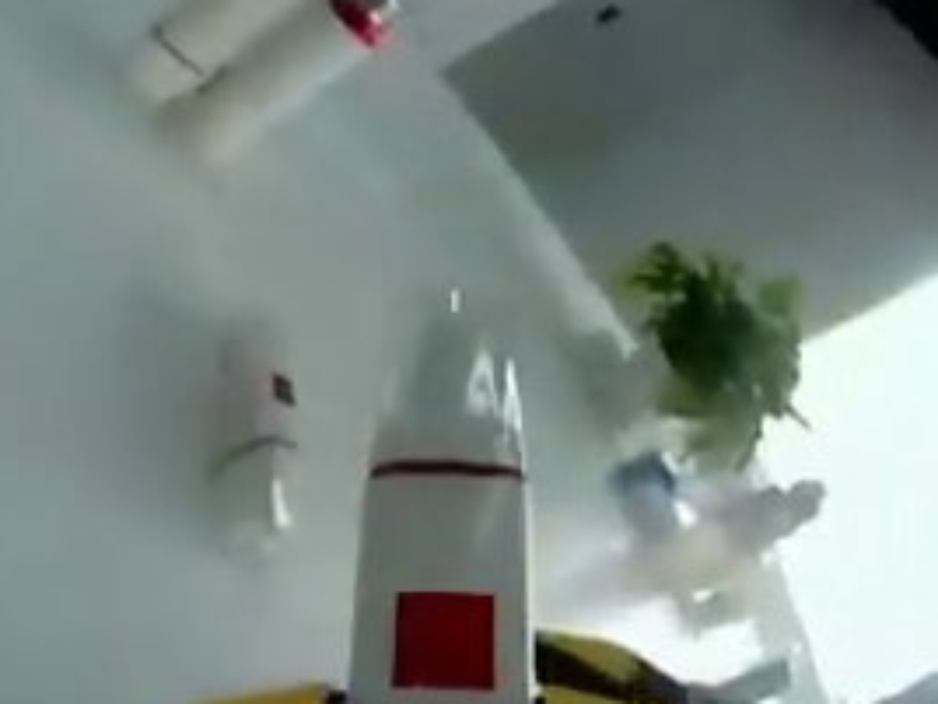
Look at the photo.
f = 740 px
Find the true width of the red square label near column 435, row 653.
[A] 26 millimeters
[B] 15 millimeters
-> B
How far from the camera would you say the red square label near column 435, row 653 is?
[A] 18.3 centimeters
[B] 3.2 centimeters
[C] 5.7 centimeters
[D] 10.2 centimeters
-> D
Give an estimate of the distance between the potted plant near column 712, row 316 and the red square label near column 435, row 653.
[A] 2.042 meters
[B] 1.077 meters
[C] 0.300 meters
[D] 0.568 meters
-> B
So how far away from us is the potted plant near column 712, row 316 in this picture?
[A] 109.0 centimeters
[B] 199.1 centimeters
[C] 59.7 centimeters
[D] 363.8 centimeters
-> A
